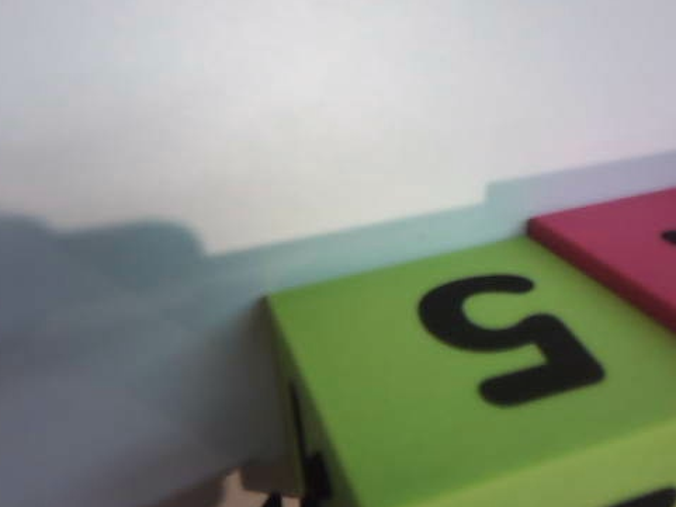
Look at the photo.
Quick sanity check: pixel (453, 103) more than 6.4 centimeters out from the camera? yep
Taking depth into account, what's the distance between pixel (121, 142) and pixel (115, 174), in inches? About 0.2 inches, straight-line.
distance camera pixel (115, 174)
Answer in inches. Somewhere near 3.8 inches.
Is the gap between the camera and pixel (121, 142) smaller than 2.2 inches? nope
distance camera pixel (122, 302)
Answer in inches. 4.1 inches.
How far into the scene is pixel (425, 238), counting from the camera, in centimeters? Somewhere near 11.5 centimeters.
